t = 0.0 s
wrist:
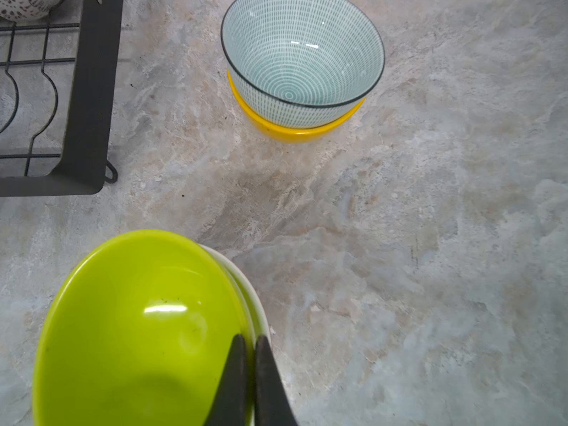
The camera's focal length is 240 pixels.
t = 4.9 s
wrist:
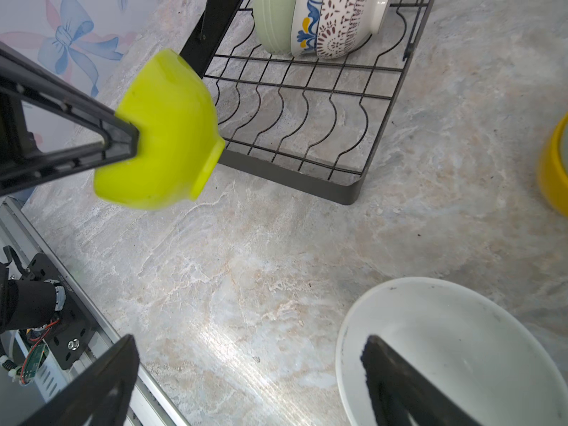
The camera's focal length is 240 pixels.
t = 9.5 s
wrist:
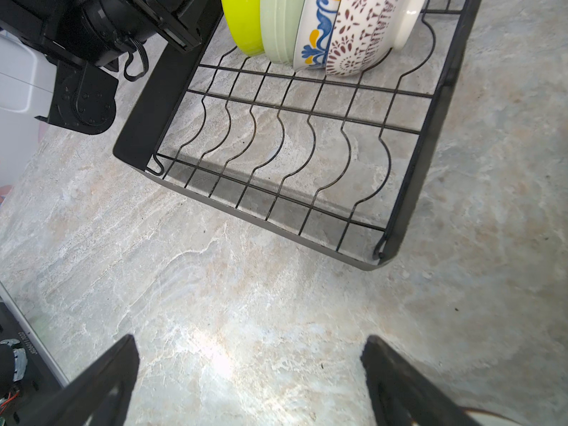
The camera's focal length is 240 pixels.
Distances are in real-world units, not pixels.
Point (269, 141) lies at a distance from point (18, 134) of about 0.52m.
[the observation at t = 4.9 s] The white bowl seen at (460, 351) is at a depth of 0.23m.
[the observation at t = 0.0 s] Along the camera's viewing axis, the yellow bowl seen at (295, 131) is 0.18m out.
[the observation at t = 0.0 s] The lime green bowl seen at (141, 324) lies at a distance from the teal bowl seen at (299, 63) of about 0.23m.
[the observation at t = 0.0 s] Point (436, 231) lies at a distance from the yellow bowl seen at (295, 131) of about 0.16m.
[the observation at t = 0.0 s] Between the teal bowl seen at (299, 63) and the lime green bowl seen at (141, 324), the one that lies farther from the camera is the teal bowl.
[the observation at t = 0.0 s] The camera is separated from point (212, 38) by 0.25m.
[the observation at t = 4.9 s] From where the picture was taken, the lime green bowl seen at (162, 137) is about 0.14m away.
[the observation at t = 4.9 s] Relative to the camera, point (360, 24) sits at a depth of 0.28m.
